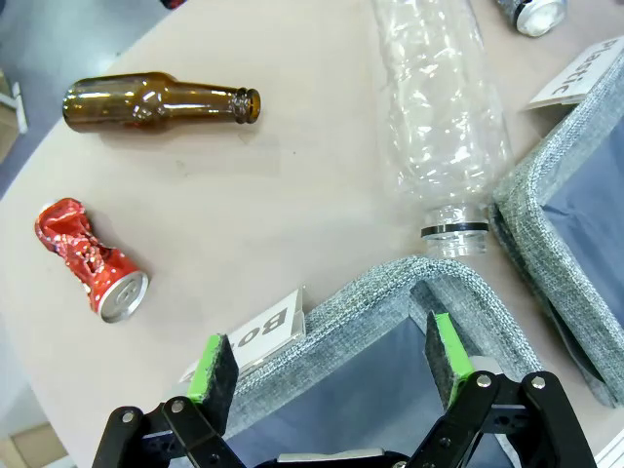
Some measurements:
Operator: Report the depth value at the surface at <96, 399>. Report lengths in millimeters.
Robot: 271 millimeters
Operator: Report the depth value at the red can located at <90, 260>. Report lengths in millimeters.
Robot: 236 millimeters
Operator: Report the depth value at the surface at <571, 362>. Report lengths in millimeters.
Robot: 211 millimeters
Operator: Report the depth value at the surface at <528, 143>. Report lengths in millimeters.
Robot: 233 millimeters
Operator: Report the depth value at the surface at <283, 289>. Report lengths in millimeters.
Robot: 253 millimeters
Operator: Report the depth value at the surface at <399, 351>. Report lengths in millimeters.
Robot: 232 millimeters
